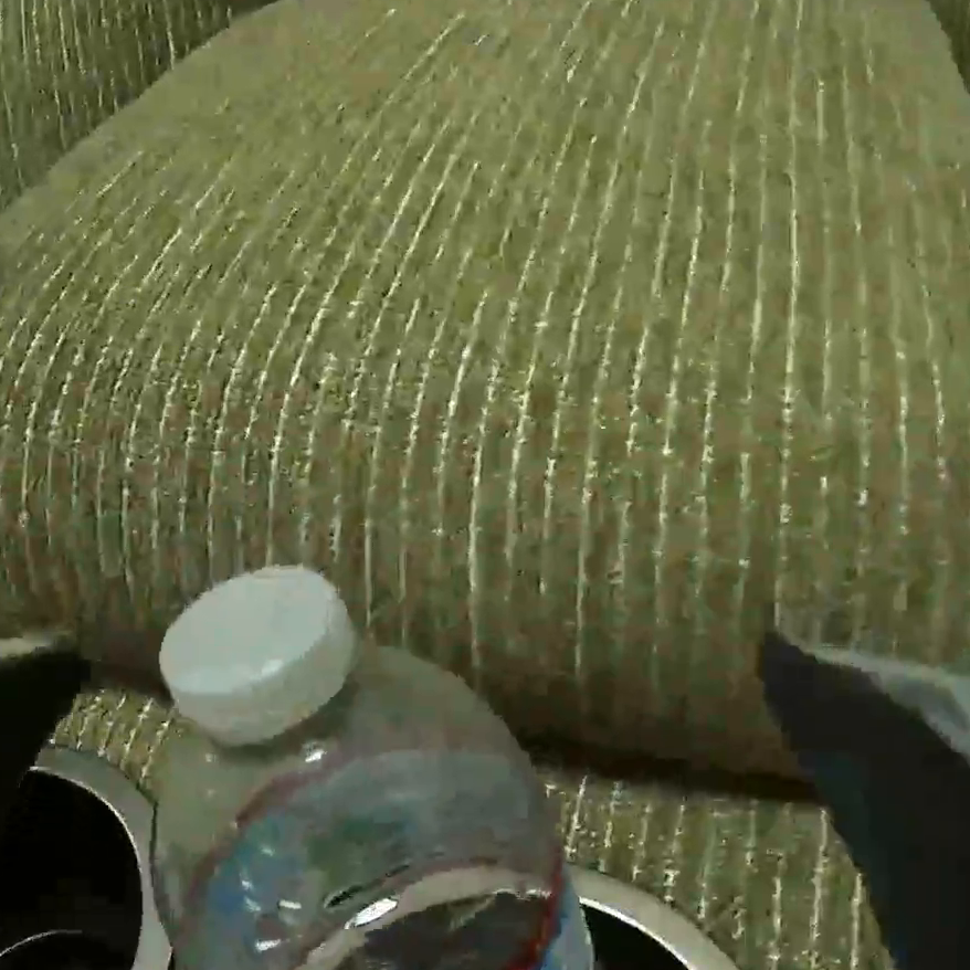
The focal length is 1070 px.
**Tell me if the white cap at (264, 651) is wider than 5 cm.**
No.

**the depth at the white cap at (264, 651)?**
About 143 mm.

